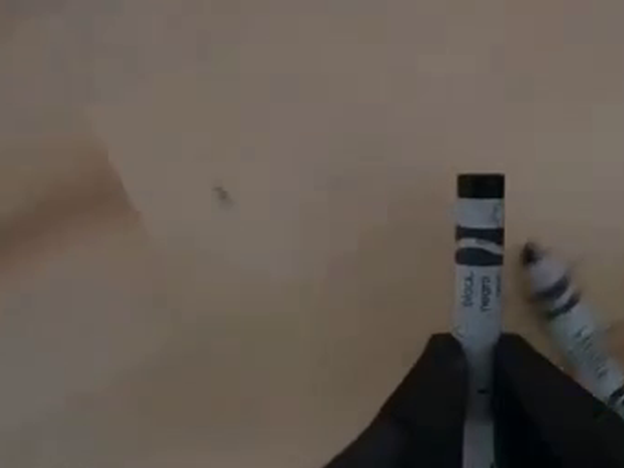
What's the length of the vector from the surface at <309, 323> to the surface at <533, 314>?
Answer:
Measured point to point, the surface at <309, 323> and the surface at <533, 314> are 47 mm apart.
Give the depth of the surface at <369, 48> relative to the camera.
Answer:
The distance between the lens and the surface at <369, 48> is 122 mm.
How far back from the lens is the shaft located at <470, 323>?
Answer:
Seen from the camera, the shaft located at <470, 323> lies at a depth of 98 mm.
